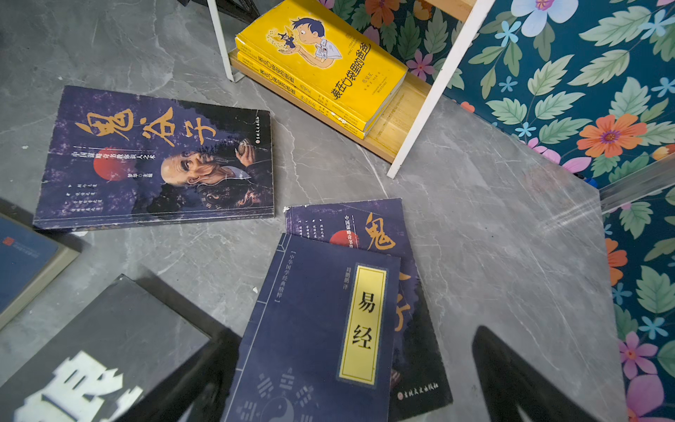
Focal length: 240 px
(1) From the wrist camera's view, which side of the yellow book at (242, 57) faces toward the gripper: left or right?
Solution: Right.
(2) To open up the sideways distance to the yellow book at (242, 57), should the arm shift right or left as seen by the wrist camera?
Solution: Right.
